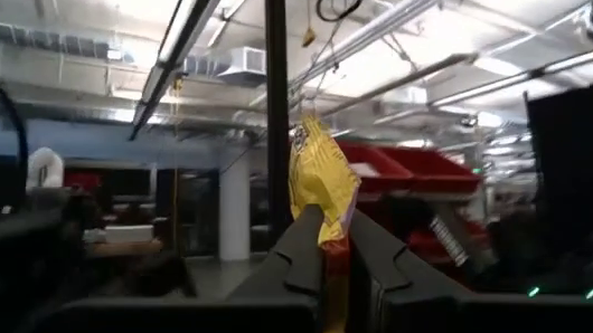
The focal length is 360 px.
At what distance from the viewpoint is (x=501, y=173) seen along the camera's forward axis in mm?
4304

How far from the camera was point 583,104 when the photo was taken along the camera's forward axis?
5.162 ft

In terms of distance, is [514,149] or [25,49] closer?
[25,49]

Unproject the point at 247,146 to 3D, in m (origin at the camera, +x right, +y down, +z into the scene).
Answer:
(-0.671, -0.270, 4.958)

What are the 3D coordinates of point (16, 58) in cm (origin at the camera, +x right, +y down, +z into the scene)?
(-274.6, -105.7, 341.8)

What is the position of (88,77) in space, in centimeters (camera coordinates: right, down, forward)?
(-219.0, -93.8, 372.0)

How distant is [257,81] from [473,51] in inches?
84.72

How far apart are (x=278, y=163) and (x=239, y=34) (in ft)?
9.78

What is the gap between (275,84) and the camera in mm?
681

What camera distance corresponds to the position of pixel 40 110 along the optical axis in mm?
3834

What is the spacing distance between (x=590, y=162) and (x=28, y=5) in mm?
3903

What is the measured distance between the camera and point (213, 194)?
465.3 centimetres

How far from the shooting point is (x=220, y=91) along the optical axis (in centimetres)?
423.2

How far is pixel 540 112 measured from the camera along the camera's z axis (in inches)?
67.87

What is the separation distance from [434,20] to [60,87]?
3.68m

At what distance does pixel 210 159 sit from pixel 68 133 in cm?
165.2

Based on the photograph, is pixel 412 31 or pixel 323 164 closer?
pixel 323 164

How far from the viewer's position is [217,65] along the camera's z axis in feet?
11.55

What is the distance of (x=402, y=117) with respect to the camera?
443.8 centimetres

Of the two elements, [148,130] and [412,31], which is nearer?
[412,31]

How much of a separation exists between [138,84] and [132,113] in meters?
0.40

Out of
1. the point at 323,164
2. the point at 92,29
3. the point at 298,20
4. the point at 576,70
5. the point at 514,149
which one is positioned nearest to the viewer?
the point at 323,164

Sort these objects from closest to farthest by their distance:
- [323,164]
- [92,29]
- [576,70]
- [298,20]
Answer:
1. [323,164]
2. [298,20]
3. [92,29]
4. [576,70]
